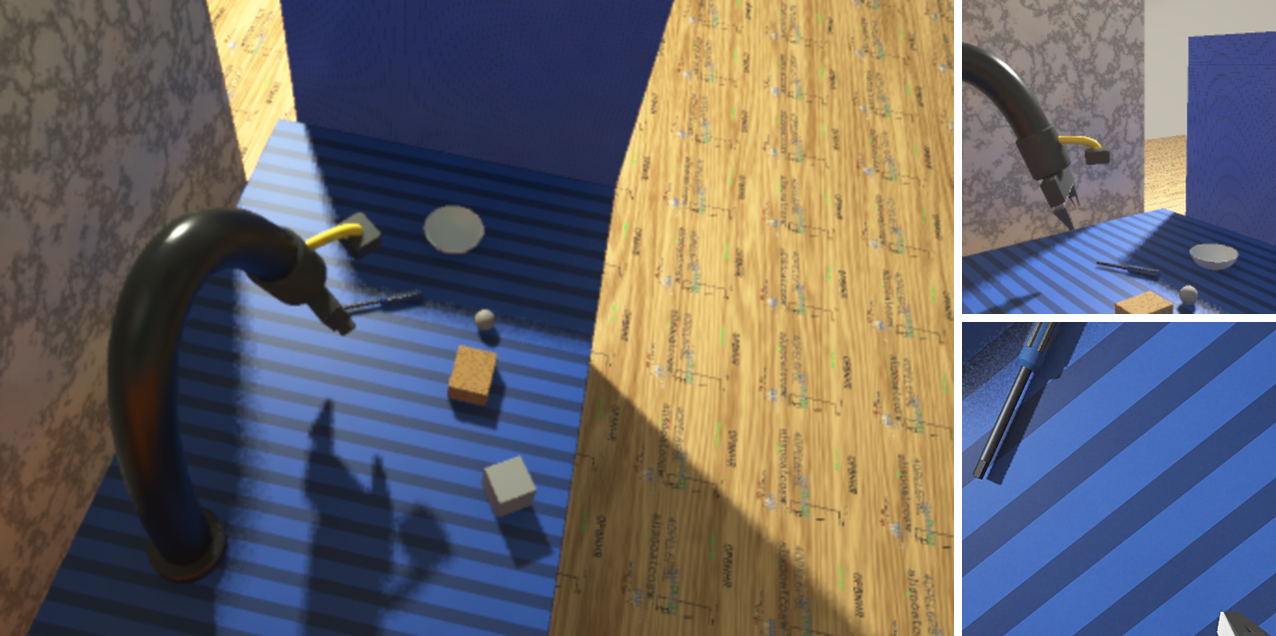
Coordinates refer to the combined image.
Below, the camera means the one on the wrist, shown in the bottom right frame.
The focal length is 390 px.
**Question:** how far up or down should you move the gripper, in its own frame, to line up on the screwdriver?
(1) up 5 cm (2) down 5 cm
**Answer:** 1

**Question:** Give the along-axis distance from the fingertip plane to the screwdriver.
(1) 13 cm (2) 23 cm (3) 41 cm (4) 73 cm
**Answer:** 1

